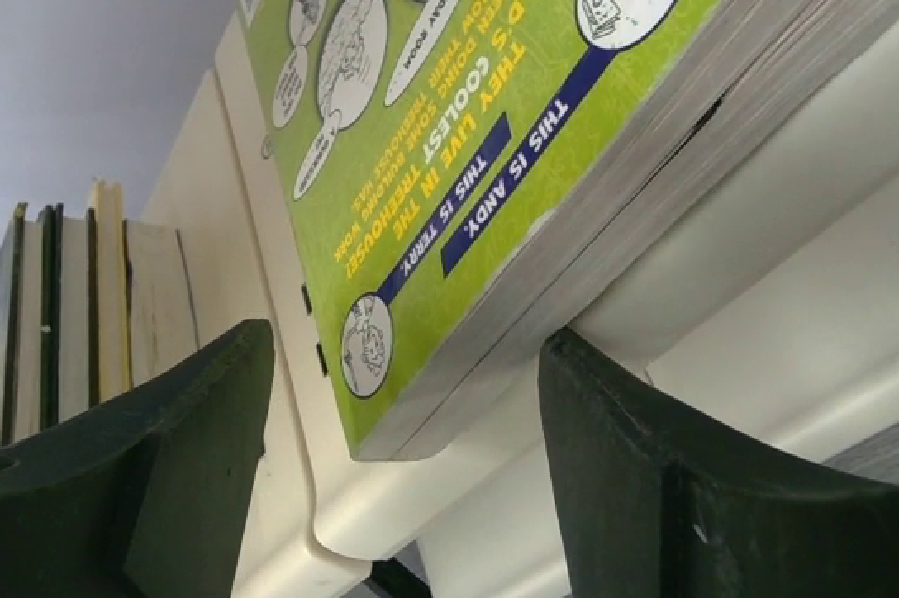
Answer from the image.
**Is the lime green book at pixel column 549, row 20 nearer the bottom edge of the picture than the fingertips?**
no

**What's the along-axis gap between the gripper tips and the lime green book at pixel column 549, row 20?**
0.9 in

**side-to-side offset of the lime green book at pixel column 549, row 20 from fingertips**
right: 1.0 in

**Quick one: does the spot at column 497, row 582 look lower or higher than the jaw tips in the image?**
lower

